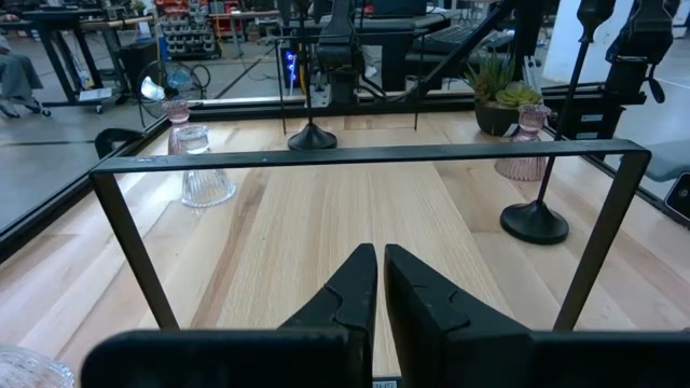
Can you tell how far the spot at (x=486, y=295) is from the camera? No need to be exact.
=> 0.26 metres
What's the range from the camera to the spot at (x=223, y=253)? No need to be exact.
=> 0.31 metres
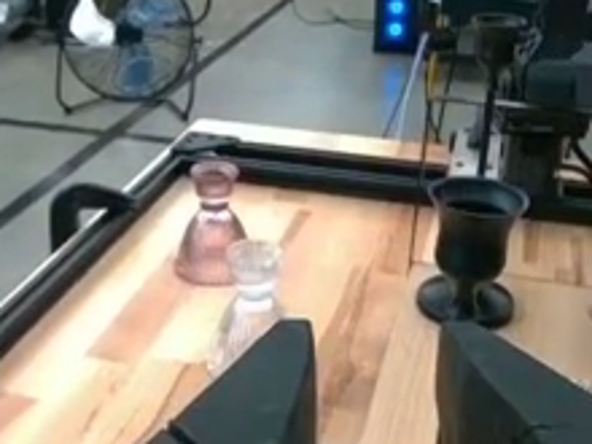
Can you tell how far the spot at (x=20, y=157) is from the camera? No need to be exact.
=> 2.76 metres
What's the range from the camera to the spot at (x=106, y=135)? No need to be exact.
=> 2.87 metres
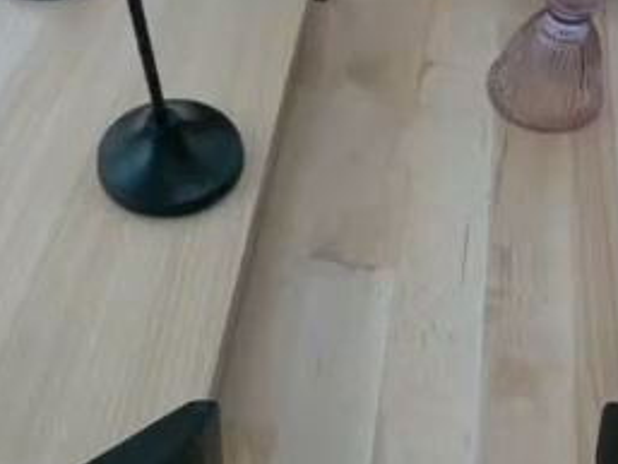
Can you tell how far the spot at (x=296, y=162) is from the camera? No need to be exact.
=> 0.44 metres
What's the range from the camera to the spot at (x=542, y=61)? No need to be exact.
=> 0.44 metres
